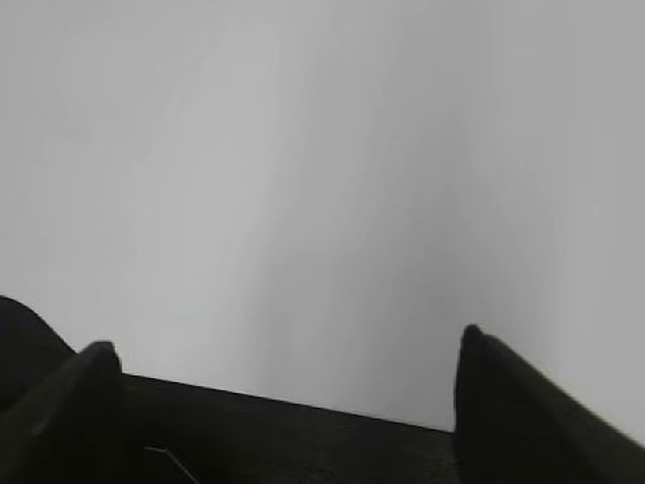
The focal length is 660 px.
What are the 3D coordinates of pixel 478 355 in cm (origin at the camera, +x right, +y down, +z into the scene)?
(2.7, 2.0, 11.4)

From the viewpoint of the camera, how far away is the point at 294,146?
336 millimetres

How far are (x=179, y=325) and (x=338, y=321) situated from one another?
0.076 m

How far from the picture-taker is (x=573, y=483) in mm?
82

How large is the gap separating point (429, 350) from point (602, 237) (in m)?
0.104

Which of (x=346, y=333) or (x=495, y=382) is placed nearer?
(x=495, y=382)

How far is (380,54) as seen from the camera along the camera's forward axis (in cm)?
35.0

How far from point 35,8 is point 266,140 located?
0.143 metres

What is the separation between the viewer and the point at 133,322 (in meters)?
0.311

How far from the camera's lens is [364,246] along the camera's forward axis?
0.326 metres

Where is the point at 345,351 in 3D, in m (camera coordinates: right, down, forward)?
(0.011, 0.052, 0.314)

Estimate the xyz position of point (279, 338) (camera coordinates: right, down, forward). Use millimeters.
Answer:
(-21, 46, 313)

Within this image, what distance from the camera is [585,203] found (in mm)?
337

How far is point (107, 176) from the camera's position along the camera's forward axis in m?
0.327

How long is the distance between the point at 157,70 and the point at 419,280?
17.3cm

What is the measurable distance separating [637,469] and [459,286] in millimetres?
248

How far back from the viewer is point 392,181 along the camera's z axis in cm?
33.4

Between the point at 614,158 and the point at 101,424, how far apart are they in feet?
1.016

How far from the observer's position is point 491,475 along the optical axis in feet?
0.345

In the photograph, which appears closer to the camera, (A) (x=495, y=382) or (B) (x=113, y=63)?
(A) (x=495, y=382)
